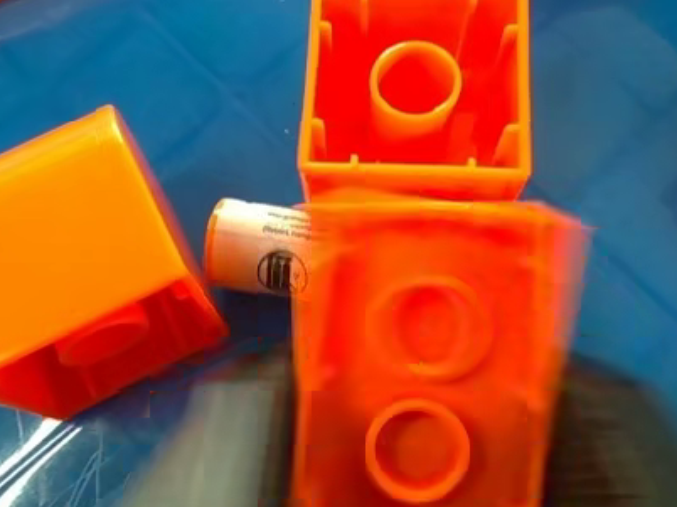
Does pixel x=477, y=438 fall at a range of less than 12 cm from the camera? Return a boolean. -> true
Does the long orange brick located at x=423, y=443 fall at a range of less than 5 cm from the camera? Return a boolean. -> false
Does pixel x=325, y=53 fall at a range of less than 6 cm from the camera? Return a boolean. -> false
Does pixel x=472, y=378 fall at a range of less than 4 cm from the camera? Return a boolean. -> false
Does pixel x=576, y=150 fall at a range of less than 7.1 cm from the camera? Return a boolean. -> false
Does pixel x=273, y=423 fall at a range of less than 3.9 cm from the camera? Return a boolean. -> false
